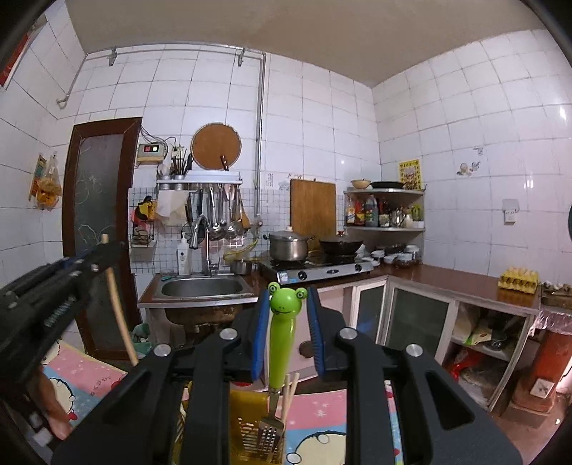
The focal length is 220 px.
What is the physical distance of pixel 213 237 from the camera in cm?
139.0

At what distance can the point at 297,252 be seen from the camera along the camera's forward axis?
1.314 metres

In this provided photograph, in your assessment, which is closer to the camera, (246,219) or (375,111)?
(246,219)

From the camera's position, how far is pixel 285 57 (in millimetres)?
1621

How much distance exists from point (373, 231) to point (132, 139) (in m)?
2.245

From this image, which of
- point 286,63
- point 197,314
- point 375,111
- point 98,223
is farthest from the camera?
point 375,111

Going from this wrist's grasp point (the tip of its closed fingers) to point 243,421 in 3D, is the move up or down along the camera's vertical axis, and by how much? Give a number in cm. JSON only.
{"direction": "down", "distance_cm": 20.8}

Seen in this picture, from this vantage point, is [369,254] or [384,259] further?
[369,254]

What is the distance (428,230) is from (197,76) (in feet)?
7.703

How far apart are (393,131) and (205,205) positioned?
1944 mm

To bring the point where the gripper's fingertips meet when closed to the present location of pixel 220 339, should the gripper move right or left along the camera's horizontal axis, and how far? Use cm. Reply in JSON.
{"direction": "left", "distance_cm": 2.4}

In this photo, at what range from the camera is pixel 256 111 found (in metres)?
1.561

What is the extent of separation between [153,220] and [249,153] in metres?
0.850

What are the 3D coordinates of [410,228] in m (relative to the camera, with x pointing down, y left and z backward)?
(-0.052, -1.033, -1.642)

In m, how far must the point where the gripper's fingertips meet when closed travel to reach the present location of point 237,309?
1.059

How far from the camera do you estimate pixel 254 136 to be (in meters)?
1.570

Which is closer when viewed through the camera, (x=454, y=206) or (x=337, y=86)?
(x=454, y=206)

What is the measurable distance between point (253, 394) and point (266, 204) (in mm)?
1481

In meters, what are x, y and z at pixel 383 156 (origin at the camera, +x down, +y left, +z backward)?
(-0.840, -1.031, -2.098)

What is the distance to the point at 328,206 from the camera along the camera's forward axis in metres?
1.846

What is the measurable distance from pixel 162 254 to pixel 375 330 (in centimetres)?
162.4

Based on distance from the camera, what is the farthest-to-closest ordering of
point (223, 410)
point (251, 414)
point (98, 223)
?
point (98, 223) > point (251, 414) > point (223, 410)

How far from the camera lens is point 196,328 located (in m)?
1.400

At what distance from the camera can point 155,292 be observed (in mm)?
966

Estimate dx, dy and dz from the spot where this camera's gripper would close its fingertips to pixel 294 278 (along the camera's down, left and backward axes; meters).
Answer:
(0.200, -0.040, -1.066)

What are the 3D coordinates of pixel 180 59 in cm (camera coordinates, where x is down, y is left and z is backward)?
(-146.9, 88.7, -123.7)

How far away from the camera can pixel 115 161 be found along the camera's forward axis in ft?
3.814
